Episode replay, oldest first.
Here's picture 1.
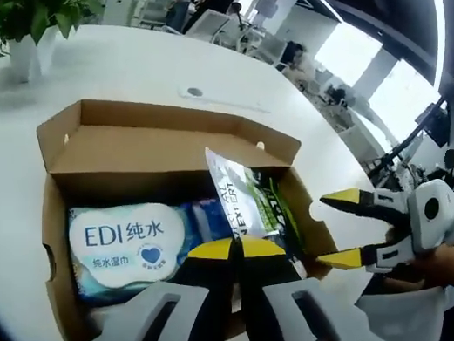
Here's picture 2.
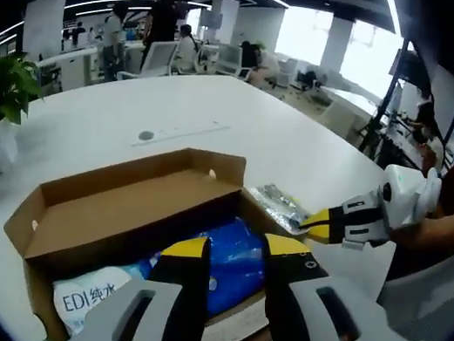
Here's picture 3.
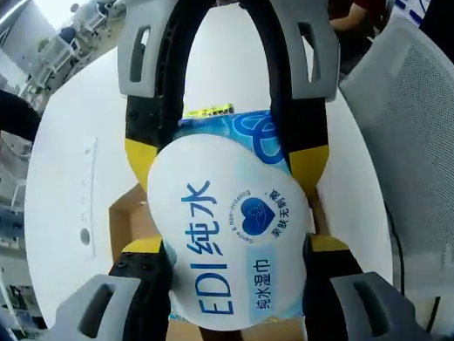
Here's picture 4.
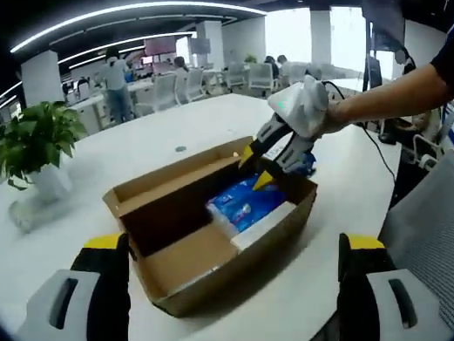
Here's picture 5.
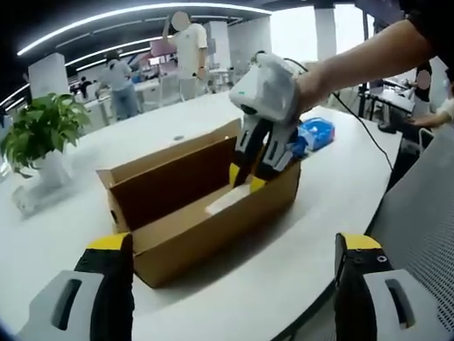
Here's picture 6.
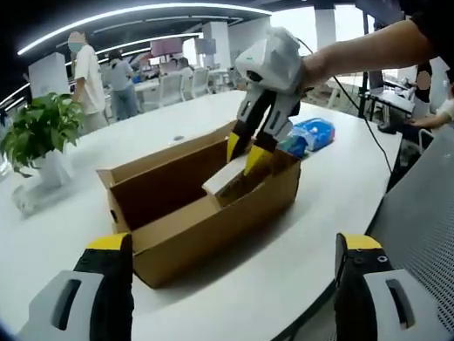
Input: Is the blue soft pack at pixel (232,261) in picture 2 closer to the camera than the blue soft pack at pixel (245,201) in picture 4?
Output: yes
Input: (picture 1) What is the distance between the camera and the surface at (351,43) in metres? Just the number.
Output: 3.23
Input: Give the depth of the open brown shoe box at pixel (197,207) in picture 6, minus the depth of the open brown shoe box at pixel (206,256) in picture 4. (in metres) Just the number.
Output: 0.06
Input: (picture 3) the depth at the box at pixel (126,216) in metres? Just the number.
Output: 0.28
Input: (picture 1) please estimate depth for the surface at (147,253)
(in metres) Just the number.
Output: 0.13
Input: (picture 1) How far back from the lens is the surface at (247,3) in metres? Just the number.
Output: 3.35
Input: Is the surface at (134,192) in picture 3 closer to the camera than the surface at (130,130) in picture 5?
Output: yes
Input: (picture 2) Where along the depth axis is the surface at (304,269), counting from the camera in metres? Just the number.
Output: 0.06
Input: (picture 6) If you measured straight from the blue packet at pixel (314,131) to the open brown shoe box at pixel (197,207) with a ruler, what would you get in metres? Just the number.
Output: 0.37
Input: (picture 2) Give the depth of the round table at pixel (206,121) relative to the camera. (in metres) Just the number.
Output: 0.53
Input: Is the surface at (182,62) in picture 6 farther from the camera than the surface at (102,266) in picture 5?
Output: yes
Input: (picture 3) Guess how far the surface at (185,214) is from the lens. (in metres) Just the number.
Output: 0.08
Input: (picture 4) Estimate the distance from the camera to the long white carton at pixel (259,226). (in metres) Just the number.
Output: 0.25
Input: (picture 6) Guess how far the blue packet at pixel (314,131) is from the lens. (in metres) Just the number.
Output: 0.47
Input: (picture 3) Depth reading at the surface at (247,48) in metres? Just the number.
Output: 0.36
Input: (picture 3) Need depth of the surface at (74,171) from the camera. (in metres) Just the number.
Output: 0.37
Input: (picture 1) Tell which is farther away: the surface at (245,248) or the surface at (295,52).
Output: surface at (295,52)
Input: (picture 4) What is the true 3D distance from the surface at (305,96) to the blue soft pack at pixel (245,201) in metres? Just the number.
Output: 0.20
